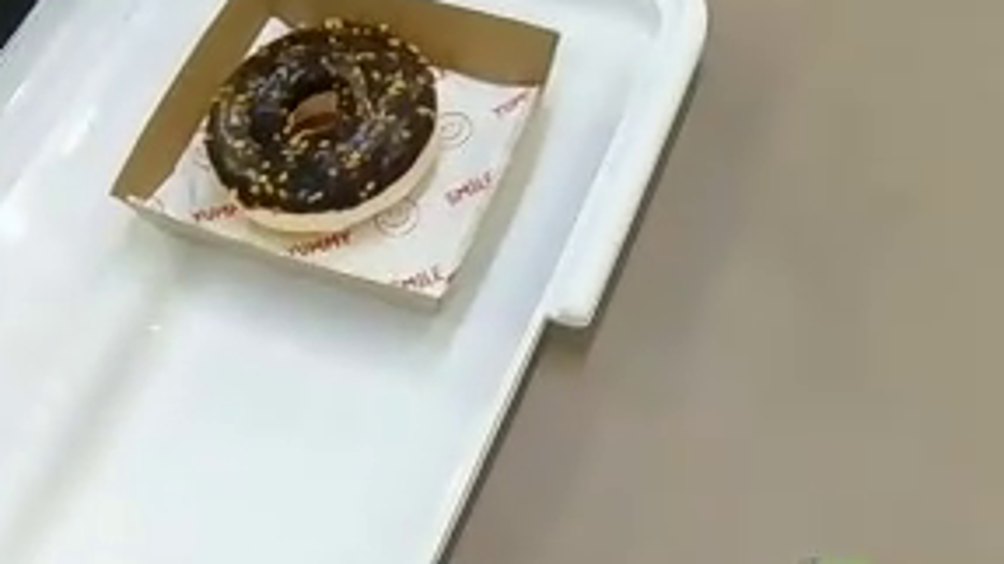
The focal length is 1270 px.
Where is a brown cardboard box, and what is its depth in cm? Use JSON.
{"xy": [404, 257], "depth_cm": 48.2}
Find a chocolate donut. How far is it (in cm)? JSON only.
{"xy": [327, 117], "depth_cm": 49.7}
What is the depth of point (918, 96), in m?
0.503
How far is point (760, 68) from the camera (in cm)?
52.1
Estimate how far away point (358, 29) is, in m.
0.517
